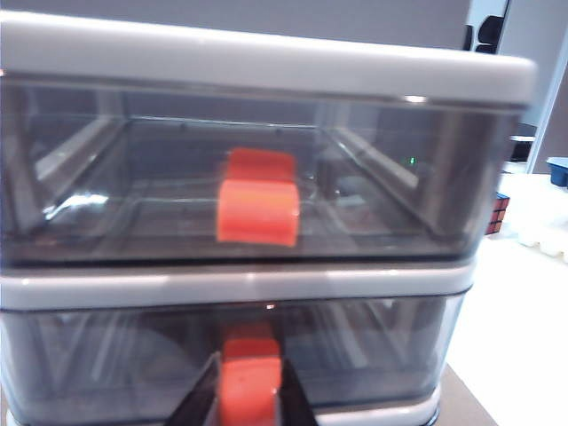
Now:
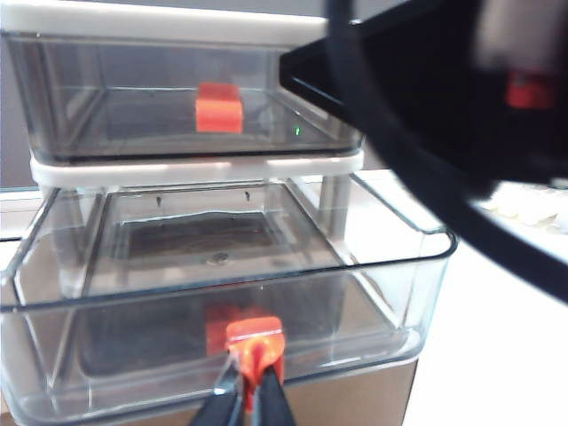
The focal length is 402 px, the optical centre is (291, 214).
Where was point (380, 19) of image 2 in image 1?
moved
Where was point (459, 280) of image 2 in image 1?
[515, 339]
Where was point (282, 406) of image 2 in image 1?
on the gripper
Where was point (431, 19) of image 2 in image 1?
out of view
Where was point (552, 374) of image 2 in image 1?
out of view
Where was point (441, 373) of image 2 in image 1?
out of view
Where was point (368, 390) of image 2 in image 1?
out of view
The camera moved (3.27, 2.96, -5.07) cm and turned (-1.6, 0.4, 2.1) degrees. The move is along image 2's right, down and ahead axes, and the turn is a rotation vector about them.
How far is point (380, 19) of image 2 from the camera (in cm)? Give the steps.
Same point in image 1: it moved, so can't triangulate
Estimated depth ≈ 10.9 cm
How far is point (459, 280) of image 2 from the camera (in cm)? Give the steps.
Same point in image 1: (515, 339)
Lens distortion: small
Corrected for the turn = (515, 339) rotated by (1.6, -0.4, -2.1) degrees = (514, 318)
Disparity in x = 514 - 459 = 55 px
Pixels from centre = 514 - 291 = 223 px
Depth = (focal length × move right - pixels from centre × move ahead) / disparity = (402 × 3.27 - 223 × (-5.07)) / 55 = (1314.54 - (-1130.61)) / 55 = 2445.15 / 55 = 44.5 cm
